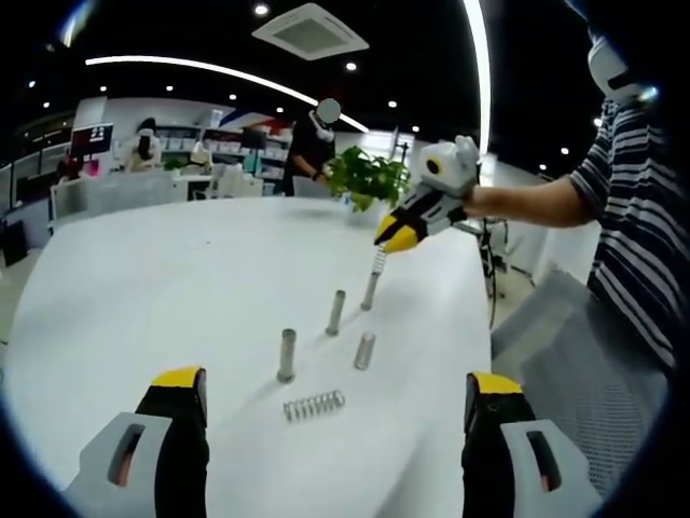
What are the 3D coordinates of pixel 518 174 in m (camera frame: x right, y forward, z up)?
(3.537, 3.291, 1.881)

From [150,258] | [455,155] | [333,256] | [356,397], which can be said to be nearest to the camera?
[356,397]

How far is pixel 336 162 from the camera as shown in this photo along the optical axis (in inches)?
36.20

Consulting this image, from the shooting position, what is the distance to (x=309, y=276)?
41.1 centimetres

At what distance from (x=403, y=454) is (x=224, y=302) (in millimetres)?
280

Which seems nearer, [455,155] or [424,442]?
[424,442]

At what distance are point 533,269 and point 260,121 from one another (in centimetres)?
675.5

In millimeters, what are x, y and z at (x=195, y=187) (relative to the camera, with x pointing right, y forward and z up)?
(-1918, 2417, 1057)

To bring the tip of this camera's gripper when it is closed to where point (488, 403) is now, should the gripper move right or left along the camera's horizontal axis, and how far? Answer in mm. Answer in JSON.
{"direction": "right", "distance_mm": 56}

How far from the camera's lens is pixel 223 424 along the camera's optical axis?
0.433ft

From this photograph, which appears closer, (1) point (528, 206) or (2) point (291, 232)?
(1) point (528, 206)

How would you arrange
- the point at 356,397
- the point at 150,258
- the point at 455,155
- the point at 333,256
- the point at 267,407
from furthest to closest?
the point at 333,256 > the point at 150,258 > the point at 455,155 > the point at 356,397 > the point at 267,407

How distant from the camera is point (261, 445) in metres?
0.126

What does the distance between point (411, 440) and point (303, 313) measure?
21.1 cm

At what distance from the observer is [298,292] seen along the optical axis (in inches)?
13.79

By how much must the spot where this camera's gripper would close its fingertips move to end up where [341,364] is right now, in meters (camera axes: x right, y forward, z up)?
(-0.004, 0.114, -0.044)

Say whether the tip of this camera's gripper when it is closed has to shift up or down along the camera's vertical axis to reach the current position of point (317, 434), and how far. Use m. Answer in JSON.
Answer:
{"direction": "down", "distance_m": 0.075}

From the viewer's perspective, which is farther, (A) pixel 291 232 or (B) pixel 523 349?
(A) pixel 291 232

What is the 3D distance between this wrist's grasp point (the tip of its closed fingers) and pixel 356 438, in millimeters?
88

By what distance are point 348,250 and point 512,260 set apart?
4.660 metres

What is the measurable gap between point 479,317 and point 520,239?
14.881 ft

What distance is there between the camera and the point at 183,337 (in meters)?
0.203

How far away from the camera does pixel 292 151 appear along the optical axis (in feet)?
4.882

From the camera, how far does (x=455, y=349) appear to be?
11.06 inches

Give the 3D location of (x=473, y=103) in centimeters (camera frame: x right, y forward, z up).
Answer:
(221.9, 261.2, 277.5)

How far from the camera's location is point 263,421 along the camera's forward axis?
0.483 feet

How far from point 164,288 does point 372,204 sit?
2.624ft
